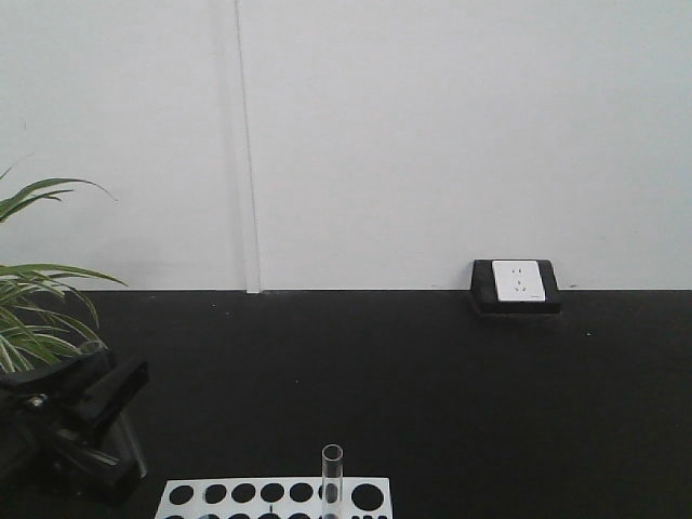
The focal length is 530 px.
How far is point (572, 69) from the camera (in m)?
0.898
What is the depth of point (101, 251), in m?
1.049
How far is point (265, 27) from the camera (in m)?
0.868
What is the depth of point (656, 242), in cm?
102.5
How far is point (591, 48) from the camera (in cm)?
88.0
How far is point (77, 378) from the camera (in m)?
0.376
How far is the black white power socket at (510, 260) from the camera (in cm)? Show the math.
True size ≈ 15.8 cm
Edges: (471, 260), (549, 260)
Size in pixels = 549 - 471 = 78 px
Distance = focal length * true size / size in pixels = 530 * 15.8 / 78 = 107.4 cm
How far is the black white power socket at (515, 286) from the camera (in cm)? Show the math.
True size ≈ 10.4 cm
Edges: (515, 260), (515, 313)
Size in pixels = 313 - 260 = 53 px
Distance = focal length * true size / size in pixels = 530 * 10.4 / 53 = 104.0 cm
